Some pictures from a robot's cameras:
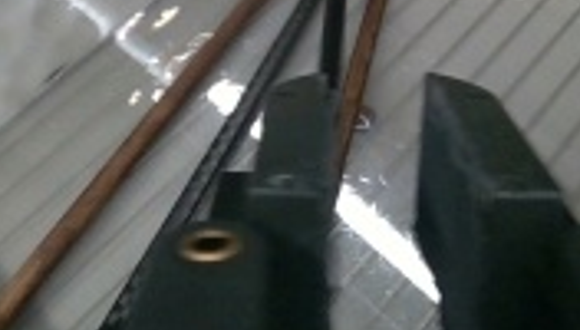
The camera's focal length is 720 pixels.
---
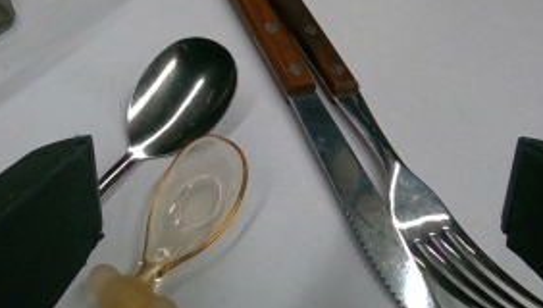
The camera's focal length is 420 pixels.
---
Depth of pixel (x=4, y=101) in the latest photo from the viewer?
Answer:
15.7 cm
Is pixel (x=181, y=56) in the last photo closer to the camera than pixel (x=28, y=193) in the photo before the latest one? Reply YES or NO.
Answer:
YES
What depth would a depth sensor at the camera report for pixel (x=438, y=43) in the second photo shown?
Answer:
21.6 cm
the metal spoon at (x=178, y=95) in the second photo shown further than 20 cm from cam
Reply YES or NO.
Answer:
NO
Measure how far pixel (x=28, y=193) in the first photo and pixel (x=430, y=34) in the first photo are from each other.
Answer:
12.1 cm
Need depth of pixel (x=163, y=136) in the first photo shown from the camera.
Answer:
19.8 cm
